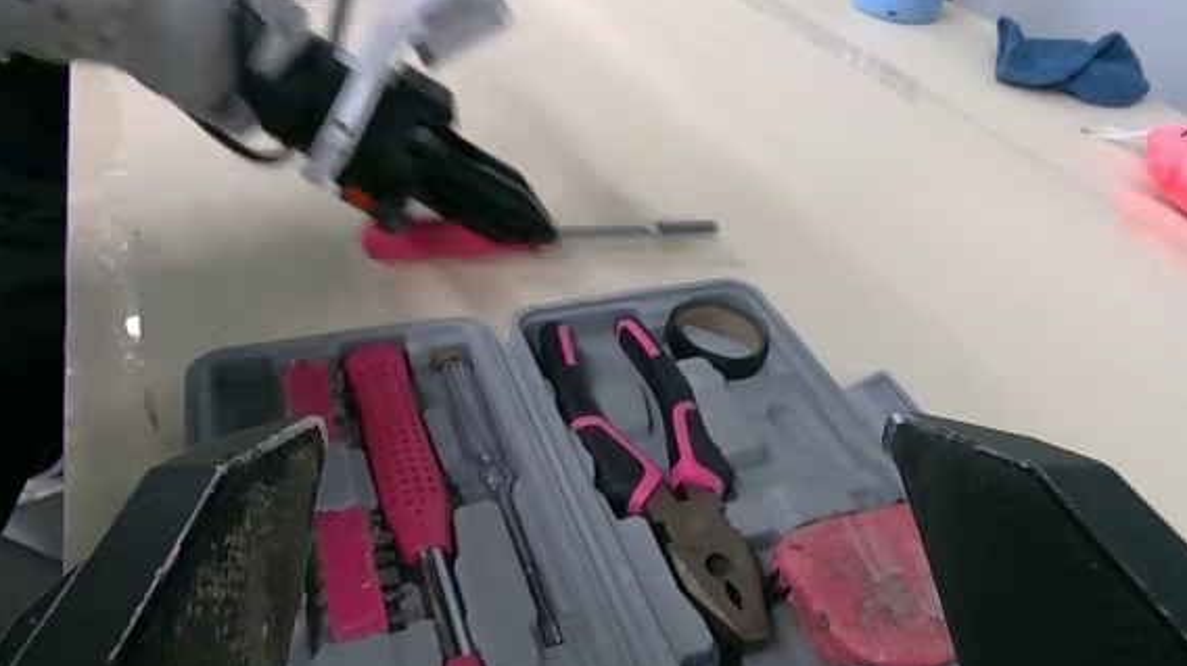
Would the pink ribbed handle be on the right or left hand side of a person looking over the camera's shoulder?
left

Bucketing x into two bins where bin 0 is the left half, which does the pink ribbed handle fall in, column 0 or column 1?
column 0

